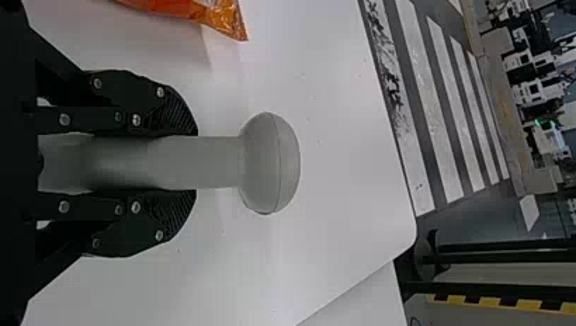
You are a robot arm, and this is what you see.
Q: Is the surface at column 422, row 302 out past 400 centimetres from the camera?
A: nope
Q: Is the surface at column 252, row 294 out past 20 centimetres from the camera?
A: yep
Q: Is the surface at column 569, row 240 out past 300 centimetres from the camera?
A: nope
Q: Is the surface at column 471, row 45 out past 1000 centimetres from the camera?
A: nope
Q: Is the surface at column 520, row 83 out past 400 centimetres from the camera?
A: yep
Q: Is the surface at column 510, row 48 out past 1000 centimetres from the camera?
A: nope
